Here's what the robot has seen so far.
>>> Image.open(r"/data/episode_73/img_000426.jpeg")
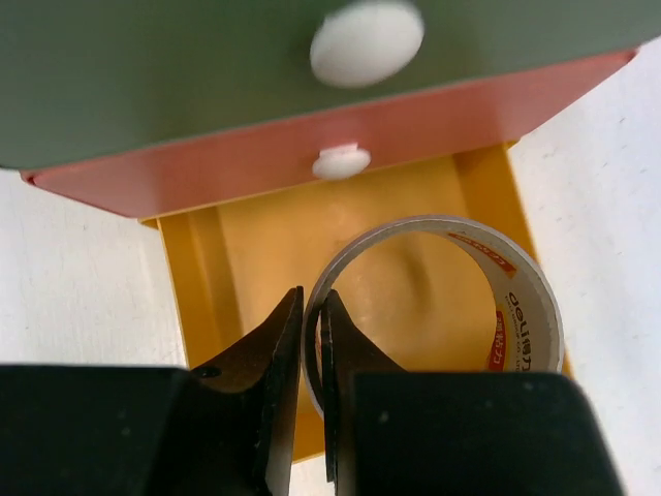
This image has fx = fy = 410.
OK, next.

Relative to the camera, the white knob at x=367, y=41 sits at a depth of 2.8 inches.
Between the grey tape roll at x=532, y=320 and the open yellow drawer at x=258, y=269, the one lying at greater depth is the open yellow drawer.
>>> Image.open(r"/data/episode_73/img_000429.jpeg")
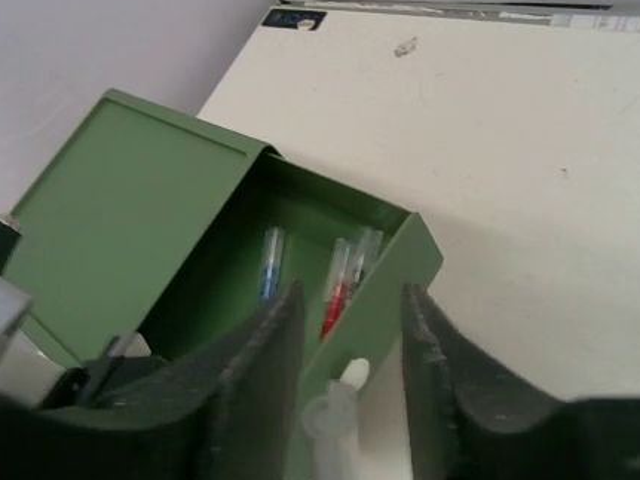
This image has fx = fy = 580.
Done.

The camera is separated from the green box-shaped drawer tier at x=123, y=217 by 16.3 inches.
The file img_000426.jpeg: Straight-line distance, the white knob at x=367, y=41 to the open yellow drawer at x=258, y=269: 7.7 inches.
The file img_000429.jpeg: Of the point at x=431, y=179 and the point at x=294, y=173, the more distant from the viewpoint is the point at x=431, y=179.
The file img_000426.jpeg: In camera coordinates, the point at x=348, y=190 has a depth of 10.2 inches.
